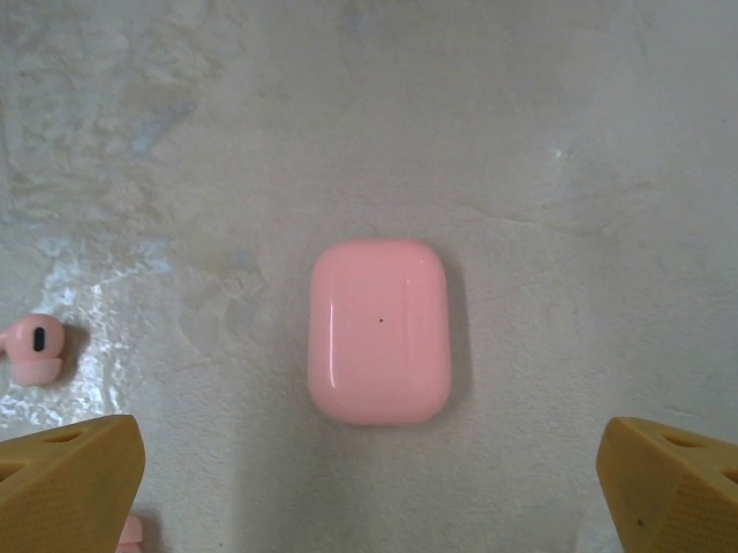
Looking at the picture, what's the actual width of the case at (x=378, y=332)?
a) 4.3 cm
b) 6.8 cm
a) 4.3 cm
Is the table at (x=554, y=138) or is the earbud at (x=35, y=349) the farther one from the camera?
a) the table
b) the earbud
a) the table
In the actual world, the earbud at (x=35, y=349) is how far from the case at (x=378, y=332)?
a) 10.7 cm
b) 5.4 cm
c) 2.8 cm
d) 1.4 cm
a) 10.7 cm
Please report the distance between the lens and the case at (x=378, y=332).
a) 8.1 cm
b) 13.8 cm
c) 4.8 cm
b) 13.8 cm
